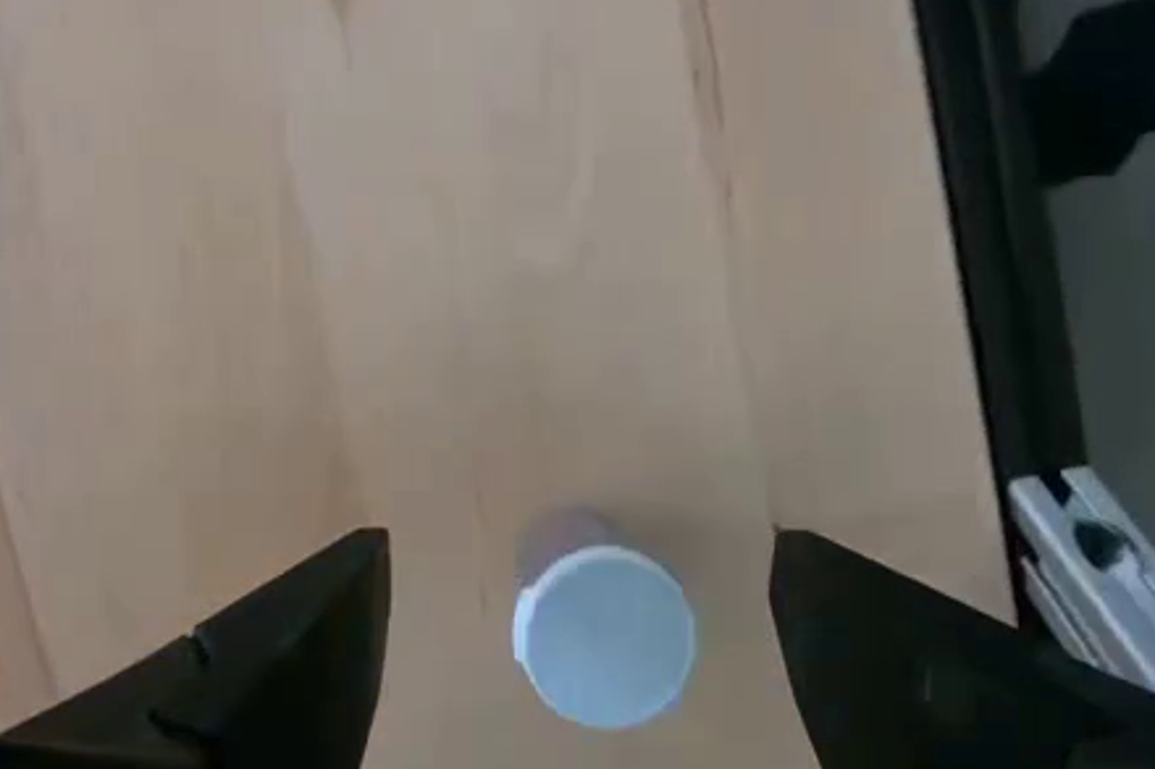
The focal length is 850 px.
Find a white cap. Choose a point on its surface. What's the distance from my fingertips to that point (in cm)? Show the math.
Where the fingertips would meet: at (598, 572), depth ≈ 11.0 cm
White cap: at (605, 618), depth ≈ 13.2 cm
Ahead = object depth - fingertip depth = 13.2 - 11.0 = 2.2 cm
Right of the fingertips ≈ 0.3 cm
Down from the fingertips ≈ 1.1 cm
Straight-line distance = √(ahead² + right² + down²) = √(2.2² + 0.3² + 1.1²) = 2.5 cm
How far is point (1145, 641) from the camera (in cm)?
18.8
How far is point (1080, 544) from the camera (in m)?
0.201
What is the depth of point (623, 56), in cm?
19.3
